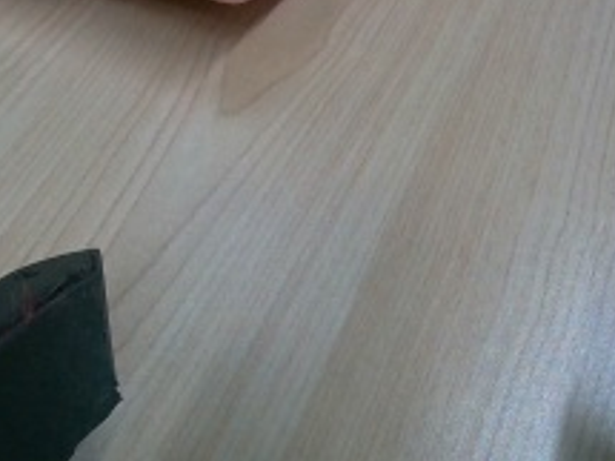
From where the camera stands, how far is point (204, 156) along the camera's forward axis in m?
0.144

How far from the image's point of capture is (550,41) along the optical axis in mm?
160

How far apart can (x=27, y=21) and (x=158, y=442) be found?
12.6cm

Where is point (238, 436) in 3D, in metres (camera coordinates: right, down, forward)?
(-0.012, 0.036, 0.108)

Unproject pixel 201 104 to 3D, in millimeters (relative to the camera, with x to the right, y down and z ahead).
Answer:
(-25, -30, 154)

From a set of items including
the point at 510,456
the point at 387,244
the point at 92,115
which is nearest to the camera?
the point at 510,456

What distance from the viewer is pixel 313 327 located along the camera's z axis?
11.8 cm

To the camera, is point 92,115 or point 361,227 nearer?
point 361,227

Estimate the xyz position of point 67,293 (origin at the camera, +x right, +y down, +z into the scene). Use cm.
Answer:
(-3.0, 0.8, 7.8)

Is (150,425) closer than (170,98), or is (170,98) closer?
(150,425)

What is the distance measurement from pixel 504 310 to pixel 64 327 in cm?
7.9

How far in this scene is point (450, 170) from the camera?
138 mm

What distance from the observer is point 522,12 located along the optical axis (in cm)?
16.7

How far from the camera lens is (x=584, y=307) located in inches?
4.60

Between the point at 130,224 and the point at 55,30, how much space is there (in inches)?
2.82

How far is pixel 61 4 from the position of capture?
179mm

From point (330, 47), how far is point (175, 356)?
0.295 feet

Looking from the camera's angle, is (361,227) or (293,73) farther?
(293,73)

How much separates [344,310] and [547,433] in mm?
43

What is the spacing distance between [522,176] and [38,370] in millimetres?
105

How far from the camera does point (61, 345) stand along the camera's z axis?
7.7 cm

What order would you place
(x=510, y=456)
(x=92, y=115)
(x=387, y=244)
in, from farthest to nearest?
(x=92, y=115)
(x=387, y=244)
(x=510, y=456)

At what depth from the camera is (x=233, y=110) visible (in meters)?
0.152
